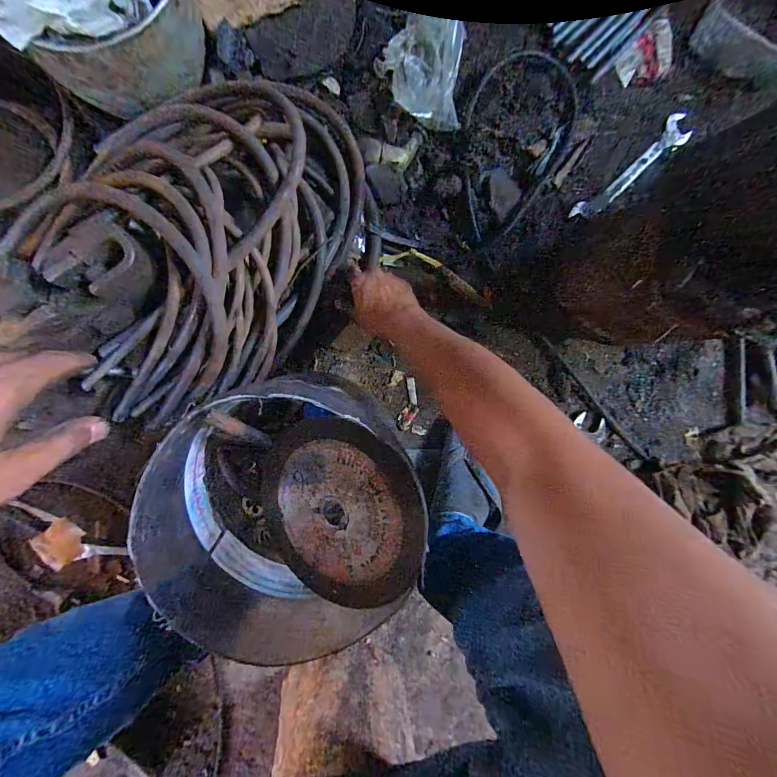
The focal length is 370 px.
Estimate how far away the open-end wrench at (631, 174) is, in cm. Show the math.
Edge pixels: (573, 218), (684, 112)
Physical size parallel to the image plane ≈ 23.8 cm
Size in the image = √((684 − 573)² + (218 − 112)²) = 153 px
Depth = focal length × physical size ÷ size in the image = 370 × 23.8 ÷ 153 = 57.6 cm
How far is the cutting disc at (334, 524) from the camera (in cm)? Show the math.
Edge pixels: (343, 419), (343, 607)
Physical size parallel to the image plane ≈ 19.1 cm
Size in the image = 607 − 419 = 188 px
Depth = focal length × physical size ÷ size in the image = 370 × 19.1 ÷ 188 = 37.6 cm
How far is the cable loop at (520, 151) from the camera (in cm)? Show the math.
Edge pixels: (510, 53), (510, 233)
Physical size parallel to the image plane ≈ 26.7 cm
Size in the image = 233 − 53 = 180 px
Depth = focal length × physical size ÷ size in the image = 370 × 26.7 ÷ 180 = 54.9 cm
